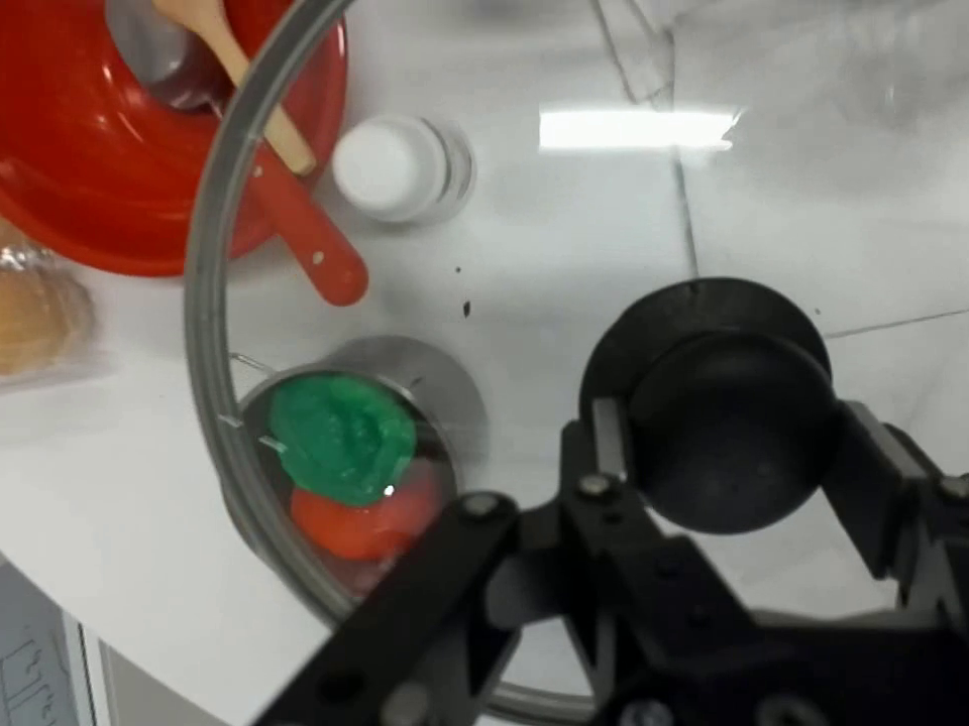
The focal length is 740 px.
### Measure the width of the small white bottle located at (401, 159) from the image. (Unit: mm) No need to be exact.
The physical width of the small white bottle located at (401, 159) comes out to 38 mm.

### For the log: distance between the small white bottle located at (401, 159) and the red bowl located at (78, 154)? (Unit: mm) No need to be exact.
From the small white bottle located at (401, 159) to the red bowl located at (78, 154) it is 166 mm.

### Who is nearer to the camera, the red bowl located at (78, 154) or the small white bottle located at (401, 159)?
Between the red bowl located at (78, 154) and the small white bottle located at (401, 159), the one that comes first in depth is the small white bottle.

